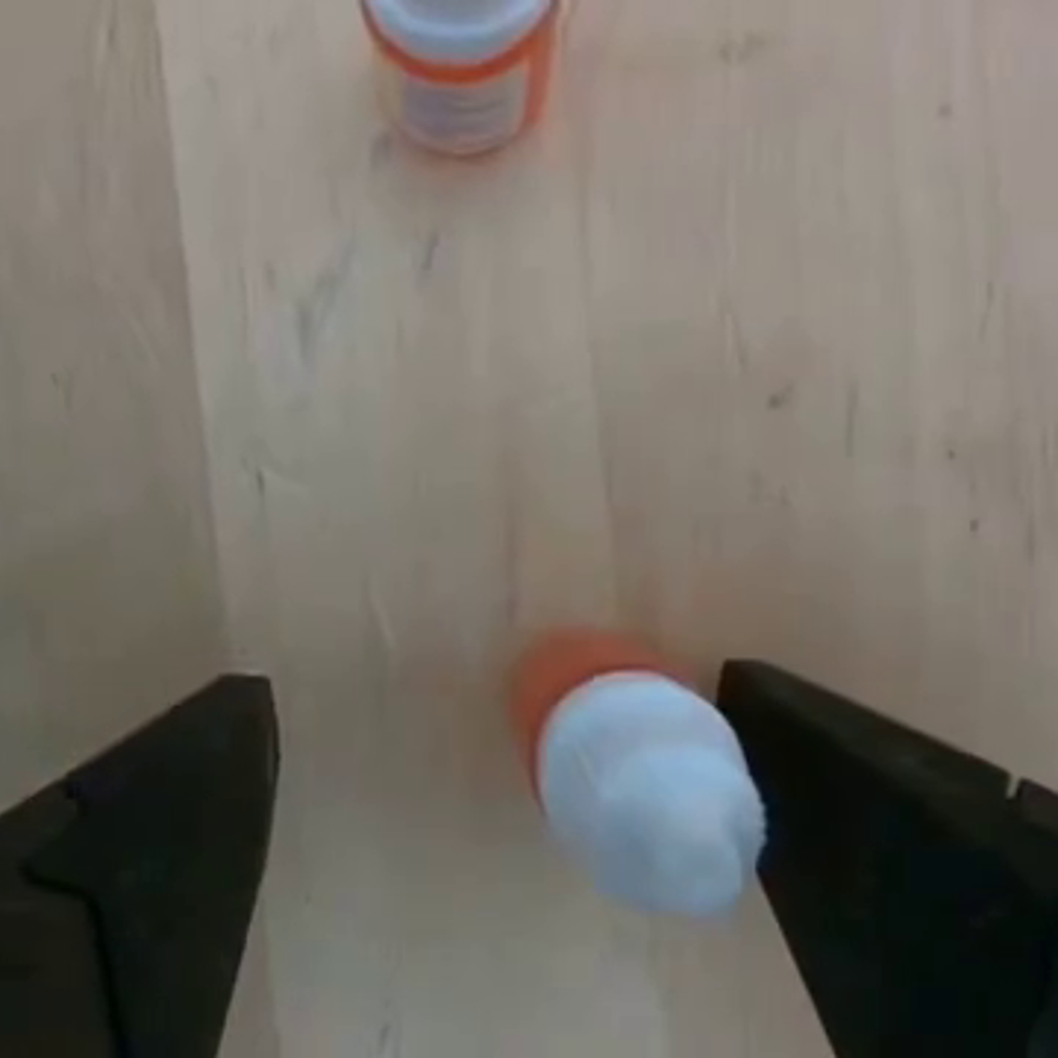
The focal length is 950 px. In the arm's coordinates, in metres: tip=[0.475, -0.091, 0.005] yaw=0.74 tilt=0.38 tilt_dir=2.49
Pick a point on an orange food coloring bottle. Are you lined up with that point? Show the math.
Orange food coloring bottle: at (633, 771)
Spot straight below the gripper: (500, 694)
Error right in the image ≈ 0.009 m
Error up in the image ≈ 0.000 m
Image right, in the arm's axes = (cos(yaw), sin(yaw)) = (cos(0.74), sin(0.74)) = (0.738, 0.674)
Image up, in the arm's axes = (-sin(yaw), cos(yaw)) = (-0.674, 0.738)
Move = error right · image right + error up · image up = 0.009 · (0.738, 0.674) + 0.000 · (-0.674, 0.738) = (0.007, 0.006) m
New position = tip + move = (0.475, -0.091) + (0.007, 0.006) = (0.482, -0.085) m
Length of the move = √(0.007² + 0.006²) = 0.009 m
Lined up (within 0.02 m)? 0.009 < 0.02, so yes
